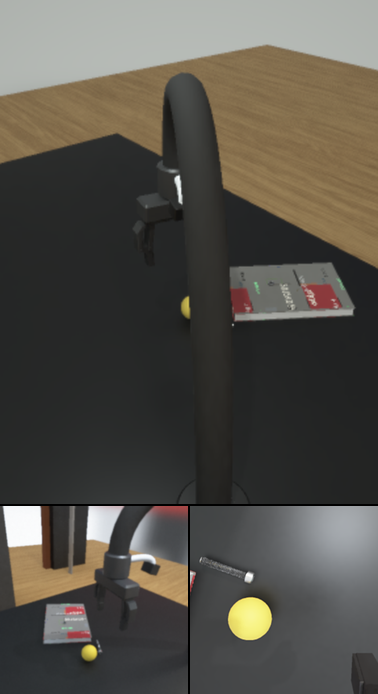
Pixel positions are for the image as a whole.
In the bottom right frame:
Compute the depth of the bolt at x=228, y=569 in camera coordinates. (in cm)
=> 26.7
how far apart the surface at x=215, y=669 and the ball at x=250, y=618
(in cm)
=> 10.5
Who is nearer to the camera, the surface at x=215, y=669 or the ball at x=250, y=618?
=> ball at x=250, y=618
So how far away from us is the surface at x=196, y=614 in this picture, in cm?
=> 29.5
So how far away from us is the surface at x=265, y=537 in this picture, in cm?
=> 26.2
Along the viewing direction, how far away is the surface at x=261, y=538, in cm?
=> 26.3
